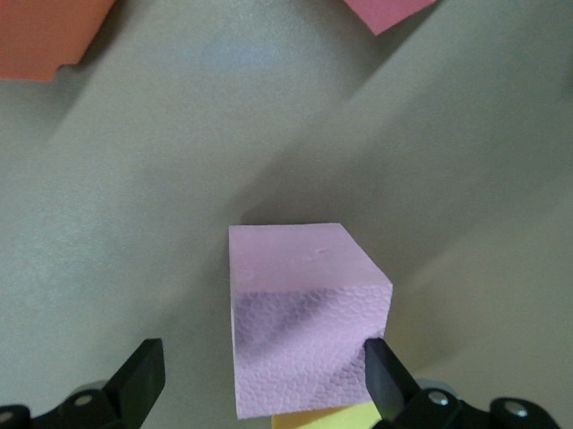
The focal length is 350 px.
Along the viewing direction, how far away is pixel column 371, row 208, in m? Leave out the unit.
0.185

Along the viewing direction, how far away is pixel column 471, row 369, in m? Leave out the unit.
0.222

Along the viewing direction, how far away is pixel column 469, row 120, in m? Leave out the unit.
0.173

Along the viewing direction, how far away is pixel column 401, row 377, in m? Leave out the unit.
0.115

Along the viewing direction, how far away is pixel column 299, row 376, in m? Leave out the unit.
0.141

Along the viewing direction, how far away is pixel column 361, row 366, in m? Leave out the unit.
0.144

